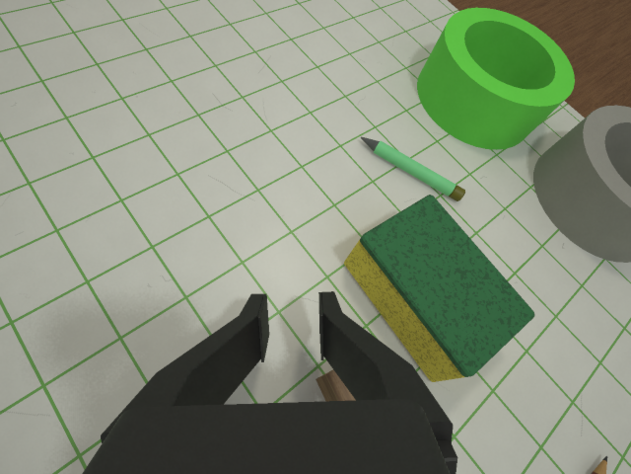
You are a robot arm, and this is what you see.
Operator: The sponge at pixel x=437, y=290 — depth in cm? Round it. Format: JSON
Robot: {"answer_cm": 19}
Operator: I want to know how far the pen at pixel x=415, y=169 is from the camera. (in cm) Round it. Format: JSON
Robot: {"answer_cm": 26}
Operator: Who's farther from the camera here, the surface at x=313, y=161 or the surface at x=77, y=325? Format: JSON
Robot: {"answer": "surface at x=313, y=161"}
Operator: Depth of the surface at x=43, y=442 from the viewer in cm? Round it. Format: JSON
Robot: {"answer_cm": 16}
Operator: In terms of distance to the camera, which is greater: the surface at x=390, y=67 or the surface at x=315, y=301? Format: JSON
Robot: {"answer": "surface at x=390, y=67"}
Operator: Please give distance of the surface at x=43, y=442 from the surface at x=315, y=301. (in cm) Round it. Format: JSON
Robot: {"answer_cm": 14}
